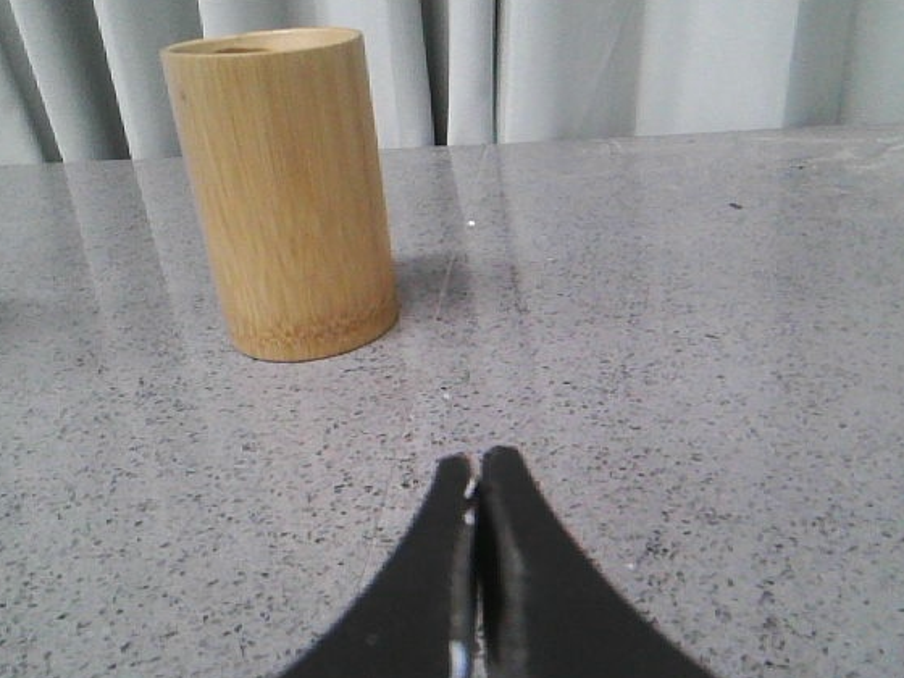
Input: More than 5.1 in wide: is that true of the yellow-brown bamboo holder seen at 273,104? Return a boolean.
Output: false
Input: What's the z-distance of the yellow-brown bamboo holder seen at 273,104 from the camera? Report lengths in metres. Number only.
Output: 0.297
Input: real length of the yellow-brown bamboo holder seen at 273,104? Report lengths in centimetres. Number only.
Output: 14.8
